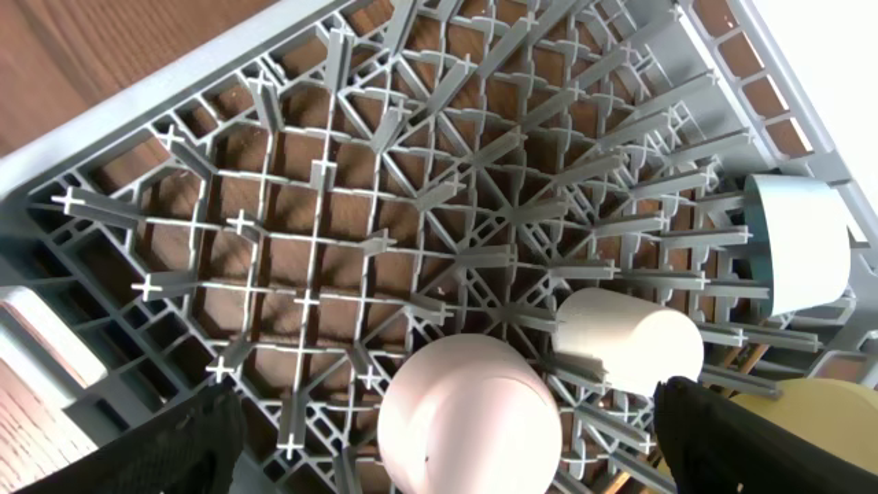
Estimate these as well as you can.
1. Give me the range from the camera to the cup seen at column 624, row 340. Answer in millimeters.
286 millimeters
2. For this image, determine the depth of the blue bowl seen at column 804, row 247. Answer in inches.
12.6 inches
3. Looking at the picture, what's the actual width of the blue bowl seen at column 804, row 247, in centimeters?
7.8 centimeters
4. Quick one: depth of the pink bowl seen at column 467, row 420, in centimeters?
25.5 centimeters
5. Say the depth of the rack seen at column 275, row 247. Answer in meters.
0.315 meters
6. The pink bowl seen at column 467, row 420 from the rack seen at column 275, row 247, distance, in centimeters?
17.6 centimeters
